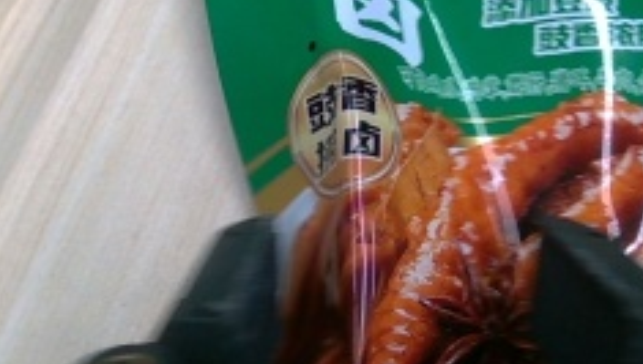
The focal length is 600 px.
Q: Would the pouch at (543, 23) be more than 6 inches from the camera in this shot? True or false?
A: False.
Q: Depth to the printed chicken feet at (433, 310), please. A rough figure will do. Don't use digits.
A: Four inches.
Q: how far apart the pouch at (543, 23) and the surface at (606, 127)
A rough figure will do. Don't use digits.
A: One inch.
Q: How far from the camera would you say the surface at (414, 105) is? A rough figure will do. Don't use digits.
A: Four inches.
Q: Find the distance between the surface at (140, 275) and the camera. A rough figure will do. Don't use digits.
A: Five inches.
